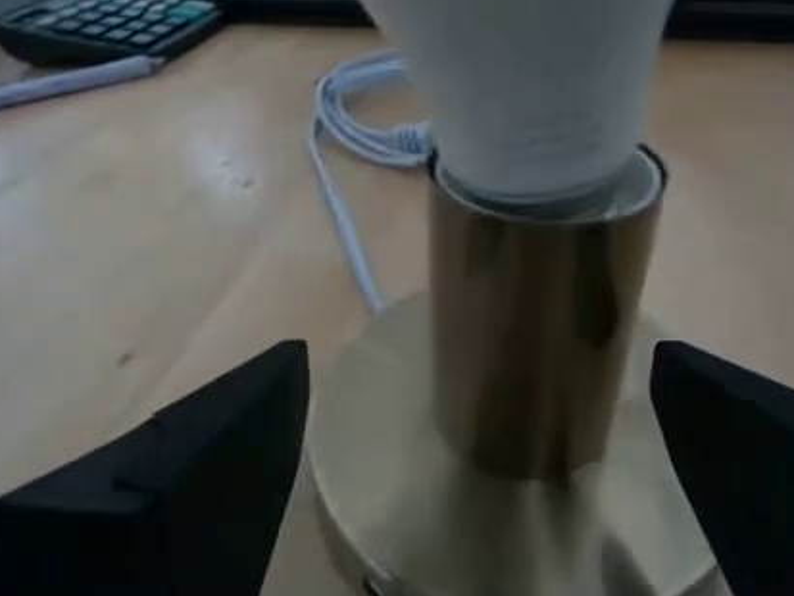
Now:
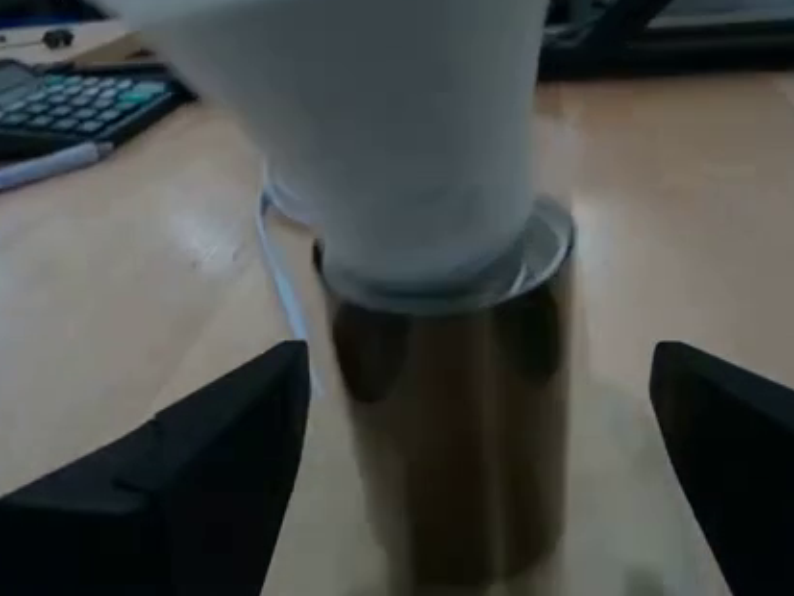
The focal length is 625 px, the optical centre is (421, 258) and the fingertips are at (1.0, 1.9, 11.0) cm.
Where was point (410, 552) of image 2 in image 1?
[466, 458]
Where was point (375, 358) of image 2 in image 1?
[477, 249]
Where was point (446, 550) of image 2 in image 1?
[498, 457]
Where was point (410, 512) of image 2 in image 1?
[477, 414]
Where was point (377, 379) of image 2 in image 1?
[474, 266]
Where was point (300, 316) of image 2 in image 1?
[359, 243]
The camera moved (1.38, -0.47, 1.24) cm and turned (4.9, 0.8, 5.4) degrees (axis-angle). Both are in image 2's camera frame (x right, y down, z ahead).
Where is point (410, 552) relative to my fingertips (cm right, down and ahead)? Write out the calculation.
Same point in image 1: (466, 458)
Lens distortion: small
Without the rotation = (466, 458) rotated by (-4.9, -0.8, -5.4) degrees = (480, 513)
Shift in x = 480 - 410 = 70 px
Pixels from centre = 480 - 421 = 59 px
Depth = (focal length * move right - pixels from centre * move ahead) / shift = (625 * 1.38 - 59 * 1.24) / 70 = (862.5 - 73.16) / 70 = 789.34 / 70 = 11.3 cm
Right of the camera = (x - centre x) * depth / focal length = (410 - 421) * 11.3 / 625 = -0.2 cm
Down from the camera = (y - centre y) * depth / focal length = (552 - 258) * 11.3 / 625 = 5.3 cm
From the fingertips = (right, down, depth) - fingertips = (-0.2, 5.3, 11.3) - (1.0, 1.9, 11.0) = (-1.2, 3.4, 0.3) cm
Between the fingers? no
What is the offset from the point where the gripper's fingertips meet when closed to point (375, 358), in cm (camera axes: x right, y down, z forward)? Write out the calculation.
Same point in image 1: (477, 249)
Lens distortion: small
Without the rotation = (477, 249) rotated by (-4.9, -0.8, -5.4) degrees = (470, 298)
Shift in x = 470 - 375 = 95 px
Pixels from centre = 470 - 421 = 49 px
Depth = (focal length * move right - pixels from centre * move ahead) / shift = (625 * 1.38 - 49 * 1.24) / 95 = (862.5 - 60.76) / 95 = 801.74 / 95 = 8.4 cm
Right of the camera = (x - centre x) * depth / focal length = (375 - 421) * 8.4 / 625 = -0.6 cm
Down from the camera = (y - centre y) * depth / focal length = (358 - 258) * 8.4 / 625 = 1.3 cm
From the fingertips = (right, down, depth) - fingertips = (-0.6, 1.3, 8.4) - (1.0, 1.9, 11.0) = (-1.6, -0.6, -2.6) cm
Between the fingers? maybe
